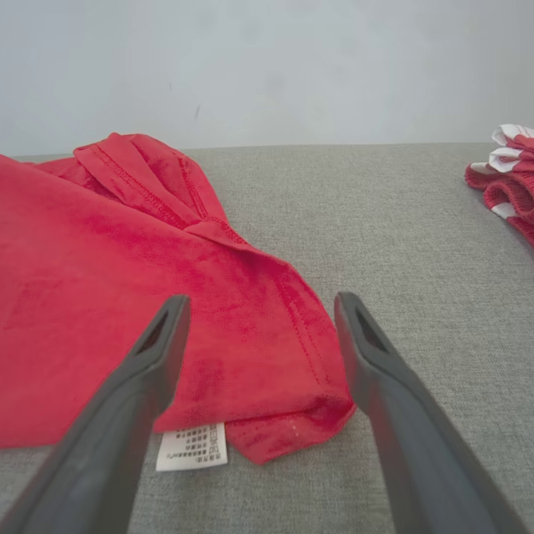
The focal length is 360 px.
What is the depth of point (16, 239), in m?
0.21
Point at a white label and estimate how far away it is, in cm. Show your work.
Position in the image: (193, 449)
Endpoints: (158, 454), (226, 443)
Span in pixels = sqrt((226 - 158)**2 + (454 - 443)**2) = 69 px
Physical span ~ 2.7 cm
Depth = focal length * physical span / span in pixels = 360 * 2.7 / 69 = 14.1 cm
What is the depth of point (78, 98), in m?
0.55
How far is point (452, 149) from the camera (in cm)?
39.1
